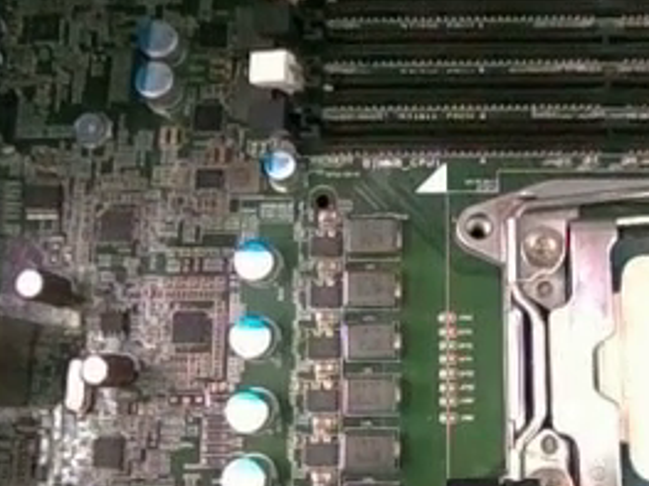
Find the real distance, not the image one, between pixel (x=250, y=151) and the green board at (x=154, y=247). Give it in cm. Looks like 2.8 cm.
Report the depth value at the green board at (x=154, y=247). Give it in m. 0.208 m.
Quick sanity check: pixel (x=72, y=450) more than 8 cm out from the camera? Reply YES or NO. YES
